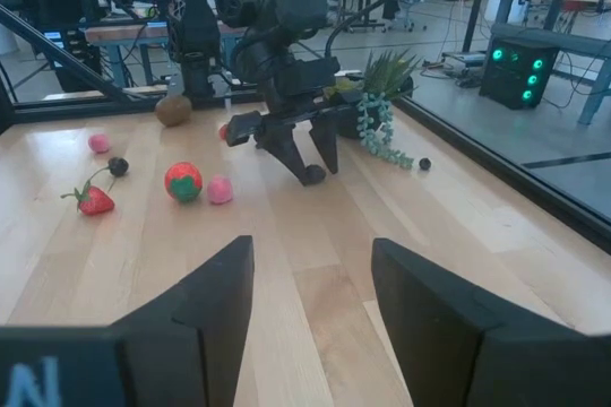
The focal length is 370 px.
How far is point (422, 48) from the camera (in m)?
3.760
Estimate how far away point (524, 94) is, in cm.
274.2
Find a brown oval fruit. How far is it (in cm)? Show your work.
Location: (174, 107)
Edges: (155, 110), (190, 110)
Apparent span = 190 - 155 = 35 px
True span ≈ 5.7 cm
Depth = focal length * true span / apparent span = 370 * 5.7 / 35 = 60.3 cm
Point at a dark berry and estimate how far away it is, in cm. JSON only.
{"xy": [119, 165], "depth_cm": 47.1}
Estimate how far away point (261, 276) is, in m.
0.314
